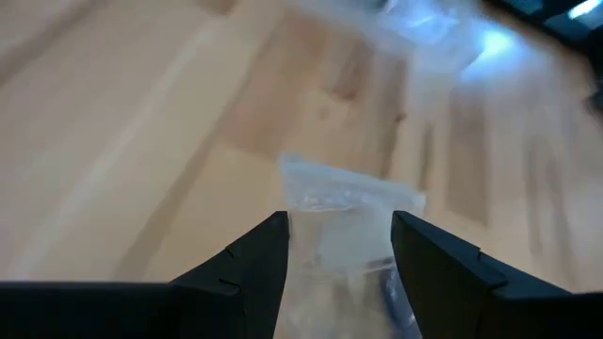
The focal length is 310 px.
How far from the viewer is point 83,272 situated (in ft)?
0.478

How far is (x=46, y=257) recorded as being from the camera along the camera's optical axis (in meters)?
0.144

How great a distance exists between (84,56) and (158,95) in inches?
2.10

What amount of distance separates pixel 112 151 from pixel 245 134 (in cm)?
8.0

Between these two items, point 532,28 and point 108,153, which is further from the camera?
point 532,28

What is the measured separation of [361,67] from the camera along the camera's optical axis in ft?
0.920

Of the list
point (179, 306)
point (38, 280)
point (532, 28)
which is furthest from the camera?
point (532, 28)

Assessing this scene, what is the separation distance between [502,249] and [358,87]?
0.577 feet

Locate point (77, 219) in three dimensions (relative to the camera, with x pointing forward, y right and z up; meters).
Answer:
(0.155, -0.116, -0.024)

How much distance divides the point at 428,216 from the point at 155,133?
19.8cm

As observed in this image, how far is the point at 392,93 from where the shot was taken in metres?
0.278

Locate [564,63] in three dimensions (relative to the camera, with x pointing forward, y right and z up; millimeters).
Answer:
(415, 358, 150)

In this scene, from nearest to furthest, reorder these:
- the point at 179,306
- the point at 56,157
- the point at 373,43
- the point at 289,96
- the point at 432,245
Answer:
the point at 179,306 < the point at 432,245 < the point at 56,157 < the point at 289,96 < the point at 373,43

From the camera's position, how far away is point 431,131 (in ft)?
0.892

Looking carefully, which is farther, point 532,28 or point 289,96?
point 532,28

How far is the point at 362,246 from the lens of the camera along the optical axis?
200 millimetres

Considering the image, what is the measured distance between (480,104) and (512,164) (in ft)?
0.226

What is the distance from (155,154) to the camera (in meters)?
0.183

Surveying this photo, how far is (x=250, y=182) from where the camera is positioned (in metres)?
0.195

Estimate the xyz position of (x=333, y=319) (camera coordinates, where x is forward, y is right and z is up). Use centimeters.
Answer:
(17.3, 1.6, -8.4)

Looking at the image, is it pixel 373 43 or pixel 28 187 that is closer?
pixel 28 187

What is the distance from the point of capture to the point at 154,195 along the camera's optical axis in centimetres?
17.3

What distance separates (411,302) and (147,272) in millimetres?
130
